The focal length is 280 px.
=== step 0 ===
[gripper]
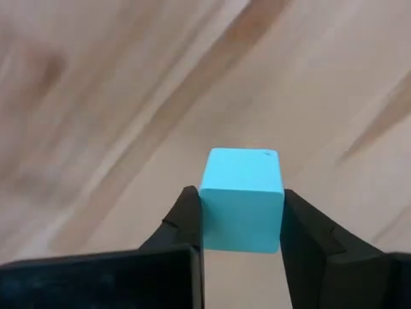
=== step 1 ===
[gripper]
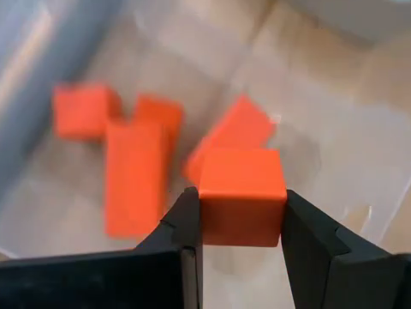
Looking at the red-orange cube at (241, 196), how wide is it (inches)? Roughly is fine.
~1 in
